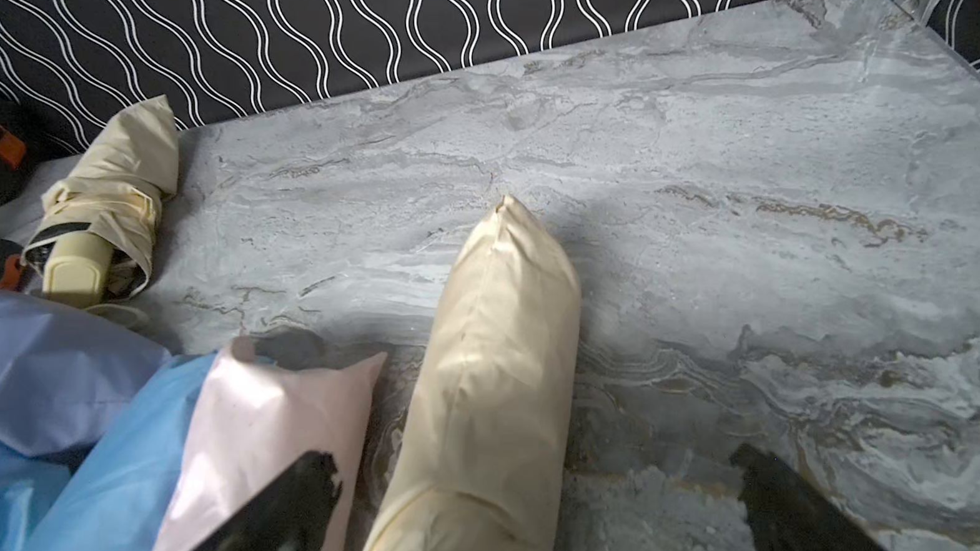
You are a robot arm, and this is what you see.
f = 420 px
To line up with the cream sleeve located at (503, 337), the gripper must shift left.
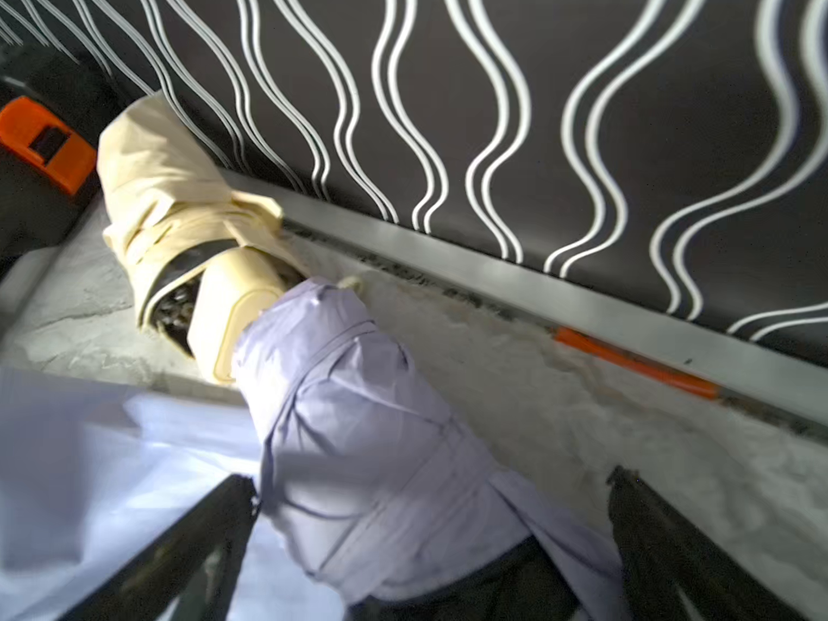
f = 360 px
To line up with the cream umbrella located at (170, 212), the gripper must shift left.
